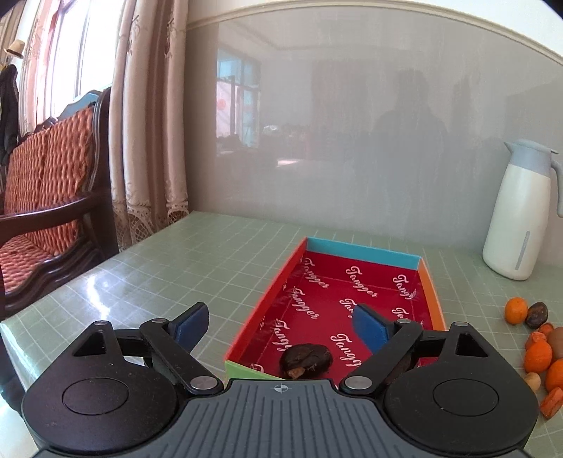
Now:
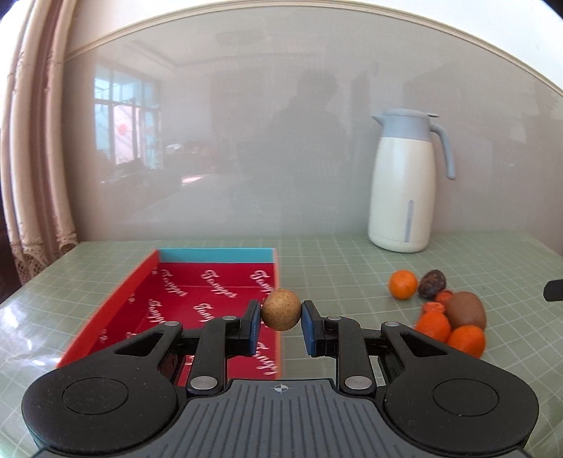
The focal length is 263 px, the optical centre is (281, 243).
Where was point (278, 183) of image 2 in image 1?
[410, 189]
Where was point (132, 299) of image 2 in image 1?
[285, 286]
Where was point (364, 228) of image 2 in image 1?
[477, 247]
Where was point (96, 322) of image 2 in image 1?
[260, 309]
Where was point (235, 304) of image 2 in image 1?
[378, 304]
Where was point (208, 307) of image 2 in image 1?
[353, 303]
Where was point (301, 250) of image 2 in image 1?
[426, 259]
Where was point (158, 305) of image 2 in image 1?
[301, 293]
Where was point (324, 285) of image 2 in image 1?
[452, 299]
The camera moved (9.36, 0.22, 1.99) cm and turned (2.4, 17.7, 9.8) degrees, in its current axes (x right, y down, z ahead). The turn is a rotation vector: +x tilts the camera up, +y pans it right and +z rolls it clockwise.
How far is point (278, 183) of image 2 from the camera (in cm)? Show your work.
In image 1: (410, 189)
Lens distortion: too large to triangulate
Depth ≈ 54.8 cm
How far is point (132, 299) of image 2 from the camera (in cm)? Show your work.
In image 1: (285, 286)
Lens distortion: too large to triangulate
Depth ≈ 26.2 cm
